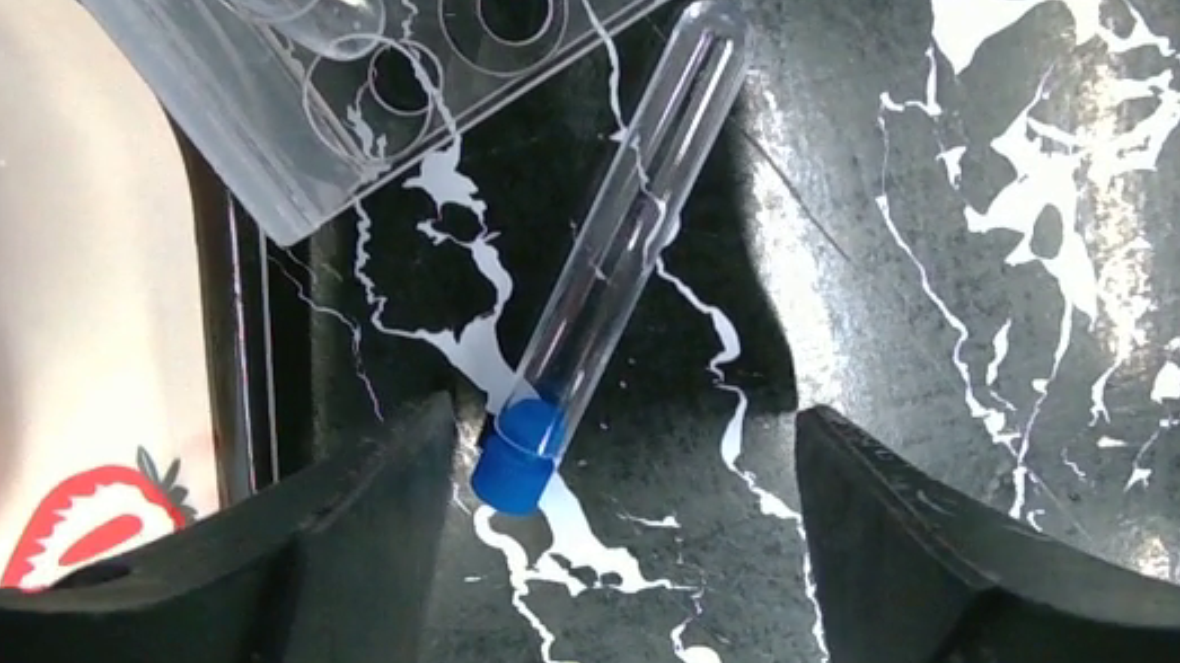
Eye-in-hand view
<question>Using top-left origin pixel coordinates, which of the blue-capped tube at <632, 219> or the blue cap at <513, 474> has the maximum vertical coordinate?</question>
<answer>the blue cap</answer>
<question>If a waterline drawn on the image rose steadily from its bottom edge, which of the blue cap at <513, 474> or the blue-capped tube at <632, 219> would it reach last?</question>
<answer>the blue-capped tube</answer>
